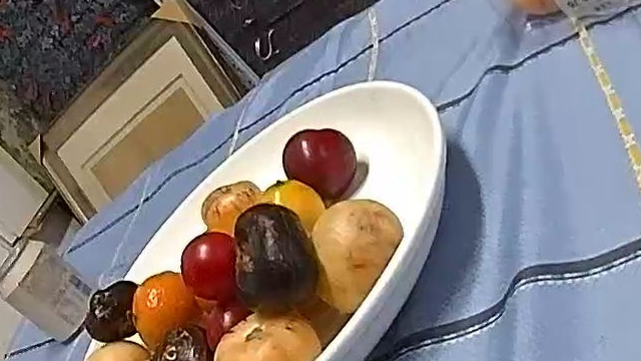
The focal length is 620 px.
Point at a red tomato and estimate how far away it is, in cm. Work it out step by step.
Location: (209, 255)
Edges: (207, 232), (207, 298)
Size in the image = 298 - 232 = 66 px
Real size ≈ 2.9 cm
Distance from the camera = focal length · real size / size in the image = 620 · 2.9 / 66 = 27.2 cm
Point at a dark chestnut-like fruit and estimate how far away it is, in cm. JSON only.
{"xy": [182, 359], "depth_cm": 28.6}
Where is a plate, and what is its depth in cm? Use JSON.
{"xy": [394, 127], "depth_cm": 32.3}
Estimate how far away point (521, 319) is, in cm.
20.9
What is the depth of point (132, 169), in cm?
150.5
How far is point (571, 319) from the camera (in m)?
0.20
